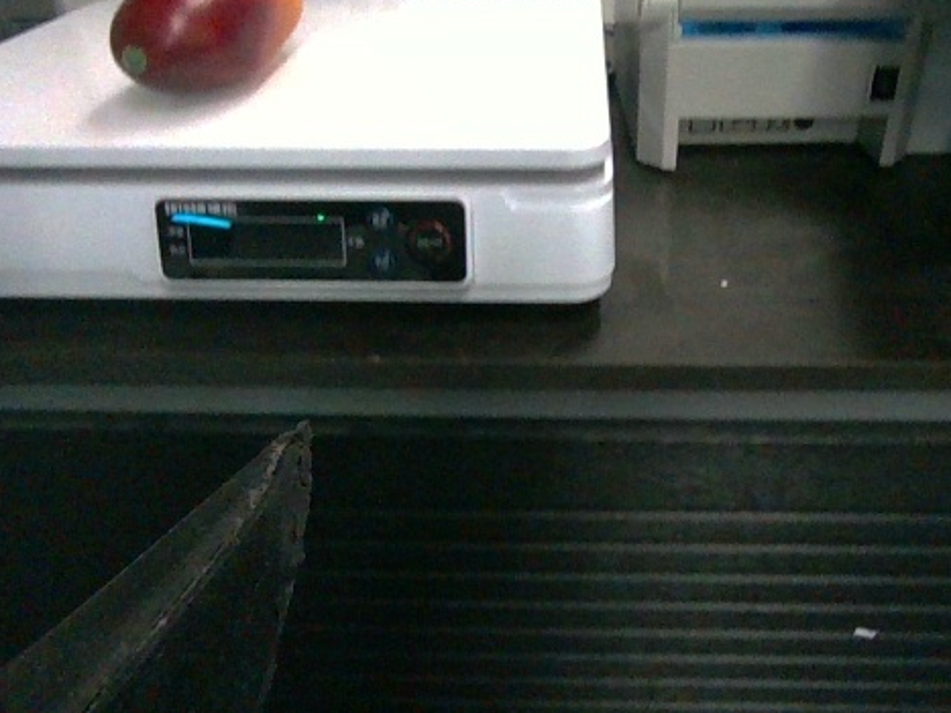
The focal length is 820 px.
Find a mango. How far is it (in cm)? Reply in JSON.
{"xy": [206, 19], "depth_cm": 36.0}
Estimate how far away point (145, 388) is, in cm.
35.6
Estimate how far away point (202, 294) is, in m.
0.35
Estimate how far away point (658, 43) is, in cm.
48.7
